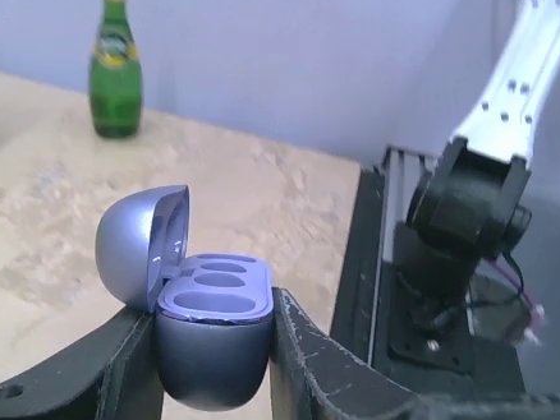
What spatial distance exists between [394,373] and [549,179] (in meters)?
0.446

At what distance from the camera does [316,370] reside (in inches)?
3.44

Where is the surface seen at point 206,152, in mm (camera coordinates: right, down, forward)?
(-98, -76, 659)

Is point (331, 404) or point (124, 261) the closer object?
point (331, 404)

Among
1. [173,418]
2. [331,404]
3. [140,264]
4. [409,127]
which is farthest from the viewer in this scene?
[409,127]

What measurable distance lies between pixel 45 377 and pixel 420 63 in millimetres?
663

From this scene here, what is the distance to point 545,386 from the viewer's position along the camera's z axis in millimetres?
425

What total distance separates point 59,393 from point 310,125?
69.2cm

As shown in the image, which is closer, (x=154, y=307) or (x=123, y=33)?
(x=154, y=307)

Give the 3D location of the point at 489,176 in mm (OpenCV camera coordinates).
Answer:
(164, -26, 403)

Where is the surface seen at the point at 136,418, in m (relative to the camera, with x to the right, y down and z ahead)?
(-0.030, 0.043, 0.099)

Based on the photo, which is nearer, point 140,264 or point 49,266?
point 140,264

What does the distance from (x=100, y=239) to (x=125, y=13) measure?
0.547 meters

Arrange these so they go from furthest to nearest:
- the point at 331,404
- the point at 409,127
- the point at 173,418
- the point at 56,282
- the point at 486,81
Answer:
the point at 409,127 > the point at 486,81 > the point at 56,282 > the point at 173,418 > the point at 331,404

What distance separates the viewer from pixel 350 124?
72.8 centimetres

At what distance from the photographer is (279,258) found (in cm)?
51.1

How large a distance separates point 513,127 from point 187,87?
1.604 feet

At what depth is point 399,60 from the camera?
0.667 m

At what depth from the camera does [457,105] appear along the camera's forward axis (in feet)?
2.246

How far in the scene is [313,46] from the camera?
681 mm

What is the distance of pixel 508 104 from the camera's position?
1.367 ft

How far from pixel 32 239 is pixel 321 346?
0.442m

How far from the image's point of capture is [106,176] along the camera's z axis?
22.58 inches
